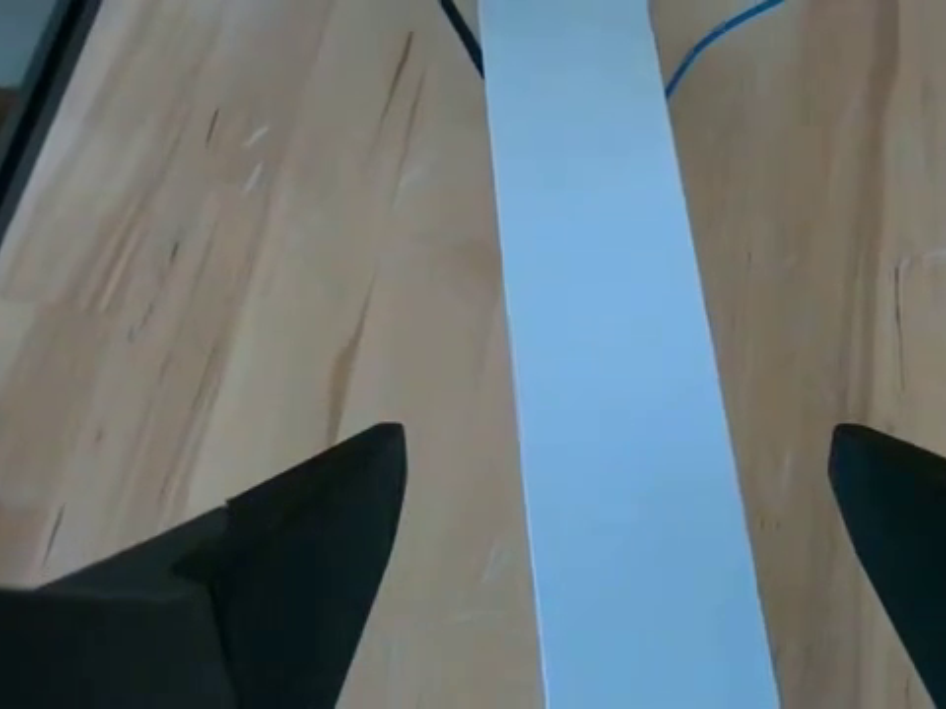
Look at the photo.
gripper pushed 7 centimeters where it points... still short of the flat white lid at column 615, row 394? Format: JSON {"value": false}
